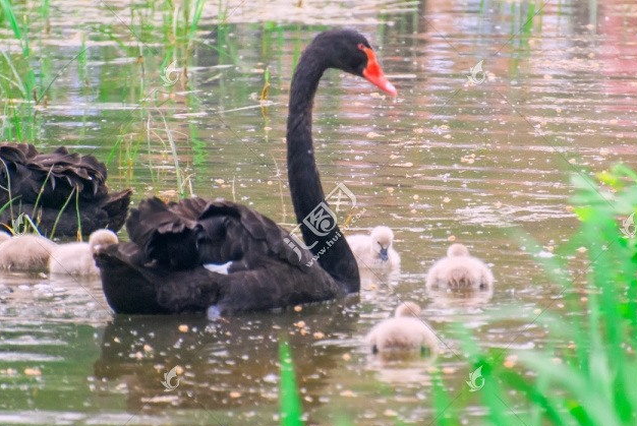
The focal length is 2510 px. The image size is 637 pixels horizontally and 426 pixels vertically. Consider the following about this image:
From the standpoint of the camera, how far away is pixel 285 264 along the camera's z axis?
11.4 m

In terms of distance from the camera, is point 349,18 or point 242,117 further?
point 349,18

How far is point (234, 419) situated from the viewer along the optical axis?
344 inches

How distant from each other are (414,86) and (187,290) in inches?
356

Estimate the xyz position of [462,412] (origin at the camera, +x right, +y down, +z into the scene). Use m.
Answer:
(0.50, 0.69, 8.65)

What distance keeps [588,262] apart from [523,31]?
12361mm

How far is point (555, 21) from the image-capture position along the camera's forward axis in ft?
83.9

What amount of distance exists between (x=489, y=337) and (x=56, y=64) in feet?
37.0

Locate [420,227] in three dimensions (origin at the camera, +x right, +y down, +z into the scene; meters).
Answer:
(0.55, 0.08, 13.41)

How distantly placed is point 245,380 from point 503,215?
4342 mm

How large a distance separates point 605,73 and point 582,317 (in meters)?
10.5

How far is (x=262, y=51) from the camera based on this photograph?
895 inches

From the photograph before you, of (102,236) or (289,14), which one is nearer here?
(102,236)

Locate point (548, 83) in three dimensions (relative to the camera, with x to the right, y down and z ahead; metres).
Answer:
(1.82, -1.02, 19.88)

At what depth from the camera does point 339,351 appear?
10.2m

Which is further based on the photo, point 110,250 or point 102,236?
point 102,236

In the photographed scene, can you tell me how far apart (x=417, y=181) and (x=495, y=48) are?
305 inches

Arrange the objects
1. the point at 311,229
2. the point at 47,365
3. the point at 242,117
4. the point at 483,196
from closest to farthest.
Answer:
the point at 47,365 → the point at 311,229 → the point at 483,196 → the point at 242,117

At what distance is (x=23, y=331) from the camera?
10.6 metres

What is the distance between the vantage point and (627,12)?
26.3m

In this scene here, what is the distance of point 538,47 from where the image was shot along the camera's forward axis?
75.4ft

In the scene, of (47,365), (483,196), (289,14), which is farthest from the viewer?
(289,14)

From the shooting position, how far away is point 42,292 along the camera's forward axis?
11.8 m
